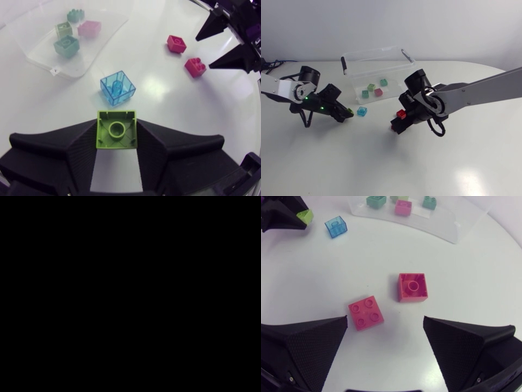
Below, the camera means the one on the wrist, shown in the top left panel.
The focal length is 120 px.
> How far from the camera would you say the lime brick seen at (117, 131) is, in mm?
Estimated at 104 millimeters.
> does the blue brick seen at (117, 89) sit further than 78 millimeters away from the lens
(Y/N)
Y
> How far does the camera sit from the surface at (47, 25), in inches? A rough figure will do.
The depth is 7 inches.
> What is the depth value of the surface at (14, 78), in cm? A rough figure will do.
Depth: 14 centimeters.
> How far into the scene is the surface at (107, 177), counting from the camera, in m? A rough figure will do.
Maybe 0.11 meters.
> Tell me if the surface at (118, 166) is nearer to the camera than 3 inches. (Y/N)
N
